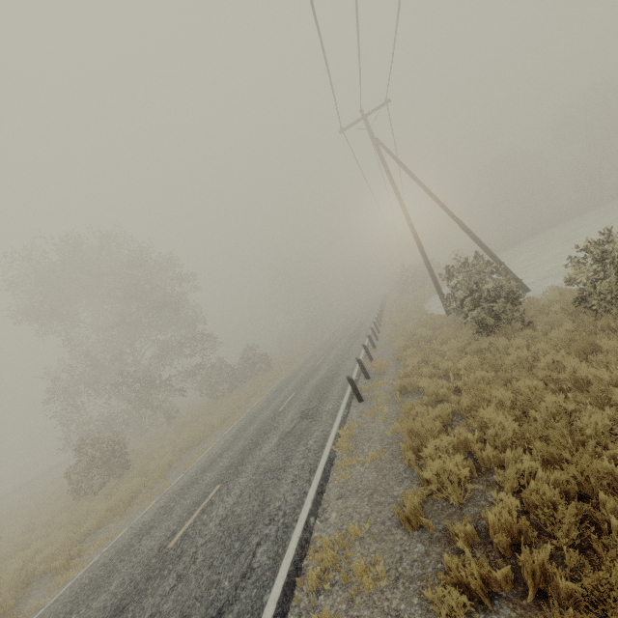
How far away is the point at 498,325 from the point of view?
10.6 meters

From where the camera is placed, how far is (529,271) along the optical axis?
20625 millimetres

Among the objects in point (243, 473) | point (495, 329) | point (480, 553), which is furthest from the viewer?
point (495, 329)

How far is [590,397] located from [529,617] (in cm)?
405

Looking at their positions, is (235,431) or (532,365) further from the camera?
(235,431)

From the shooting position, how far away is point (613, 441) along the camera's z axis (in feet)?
14.5

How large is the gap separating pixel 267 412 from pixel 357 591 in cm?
1128

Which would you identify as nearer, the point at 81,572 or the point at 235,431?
the point at 81,572

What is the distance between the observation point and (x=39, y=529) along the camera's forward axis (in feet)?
48.4

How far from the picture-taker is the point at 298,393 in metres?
15.9

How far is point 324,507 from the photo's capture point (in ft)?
20.7

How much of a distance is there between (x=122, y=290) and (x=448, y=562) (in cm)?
2754

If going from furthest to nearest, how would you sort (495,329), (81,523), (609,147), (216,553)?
(609,147) > (81,523) > (495,329) > (216,553)

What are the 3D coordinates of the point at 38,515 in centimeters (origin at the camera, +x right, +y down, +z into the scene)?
(-1653, 1258, 1886)

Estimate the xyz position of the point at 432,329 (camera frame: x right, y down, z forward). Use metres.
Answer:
(6.35, 1.07, 15.95)

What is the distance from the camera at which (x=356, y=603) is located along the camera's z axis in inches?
161

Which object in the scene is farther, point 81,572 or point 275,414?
point 275,414

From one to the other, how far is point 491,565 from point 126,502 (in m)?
13.5

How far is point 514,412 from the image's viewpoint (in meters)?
6.21
